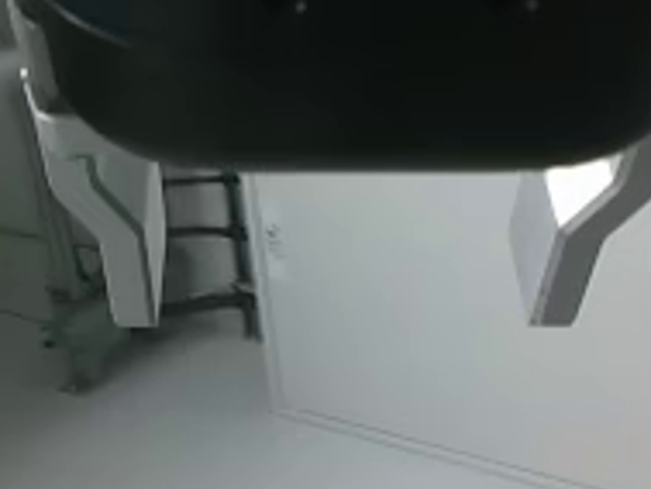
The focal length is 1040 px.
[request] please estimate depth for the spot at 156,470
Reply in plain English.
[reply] From the lens, the spot at 156,470 is about 177.8 cm away.
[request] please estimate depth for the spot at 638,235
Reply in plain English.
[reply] From the lens, the spot at 638,235 is about 141.2 cm away.
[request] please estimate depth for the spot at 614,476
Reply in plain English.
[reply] From the lens, the spot at 614,476 is about 159.3 cm away.
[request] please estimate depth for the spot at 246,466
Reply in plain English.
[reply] From the lens, the spot at 246,466 is about 176.6 cm away.
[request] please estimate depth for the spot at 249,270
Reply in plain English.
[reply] From the lens, the spot at 249,270 is about 205.1 cm away.
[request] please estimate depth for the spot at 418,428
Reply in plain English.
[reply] From the lens, the spot at 418,428 is about 175.5 cm away.
